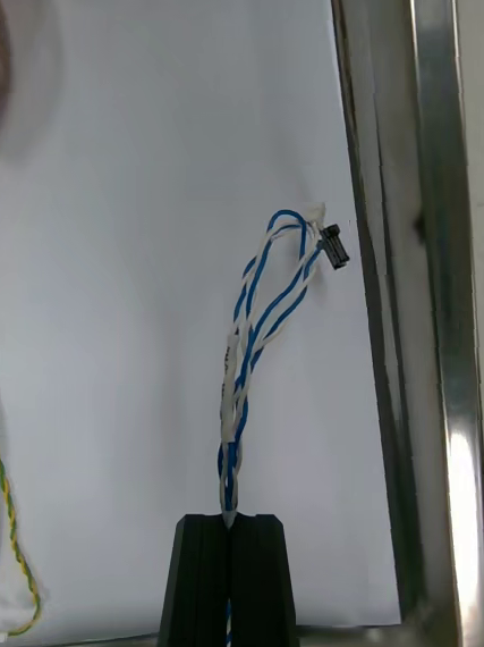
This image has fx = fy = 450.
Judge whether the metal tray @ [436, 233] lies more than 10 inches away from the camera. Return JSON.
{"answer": false}
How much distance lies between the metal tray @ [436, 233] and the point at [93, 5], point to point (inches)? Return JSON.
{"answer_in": 4.8}
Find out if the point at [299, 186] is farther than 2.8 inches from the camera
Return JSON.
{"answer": true}
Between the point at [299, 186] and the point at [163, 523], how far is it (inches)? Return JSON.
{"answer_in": 5.3}
